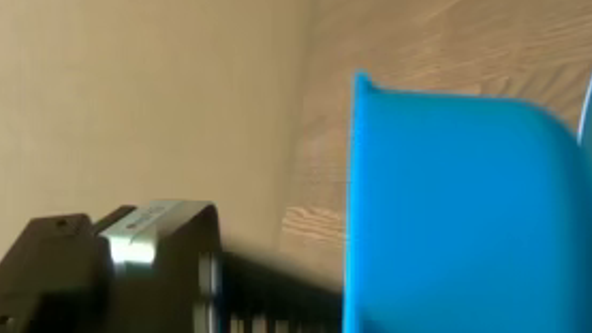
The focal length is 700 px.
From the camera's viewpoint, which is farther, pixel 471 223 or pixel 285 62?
pixel 285 62

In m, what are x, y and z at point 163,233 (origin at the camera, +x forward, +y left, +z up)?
(0.159, 0.029, -0.015)

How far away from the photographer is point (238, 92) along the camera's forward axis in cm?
94.8

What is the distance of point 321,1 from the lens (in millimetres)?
995

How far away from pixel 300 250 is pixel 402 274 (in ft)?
2.643

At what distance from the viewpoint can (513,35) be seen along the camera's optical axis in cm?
52.8

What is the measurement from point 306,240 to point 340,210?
0.341 ft

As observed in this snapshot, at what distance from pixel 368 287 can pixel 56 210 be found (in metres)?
0.821

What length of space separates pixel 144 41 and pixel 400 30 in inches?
13.61

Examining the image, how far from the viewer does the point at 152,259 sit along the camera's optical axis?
5.83 inches

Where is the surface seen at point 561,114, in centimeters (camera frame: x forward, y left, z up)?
(45.6, -18.1, 3.6)

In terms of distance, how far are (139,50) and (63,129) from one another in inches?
5.32

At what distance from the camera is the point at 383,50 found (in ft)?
2.484

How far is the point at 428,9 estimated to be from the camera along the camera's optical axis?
0.674 m

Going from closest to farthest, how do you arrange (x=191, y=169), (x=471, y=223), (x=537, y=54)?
1. (x=471, y=223)
2. (x=537, y=54)
3. (x=191, y=169)

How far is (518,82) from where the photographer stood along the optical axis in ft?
1.673

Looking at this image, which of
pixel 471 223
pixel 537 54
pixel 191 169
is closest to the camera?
pixel 471 223

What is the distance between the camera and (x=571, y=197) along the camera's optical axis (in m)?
0.102

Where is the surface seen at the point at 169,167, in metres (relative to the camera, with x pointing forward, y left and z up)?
(0.912, 0.158, -0.001)

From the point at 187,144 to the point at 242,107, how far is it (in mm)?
91

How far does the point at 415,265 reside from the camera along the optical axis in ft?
0.298
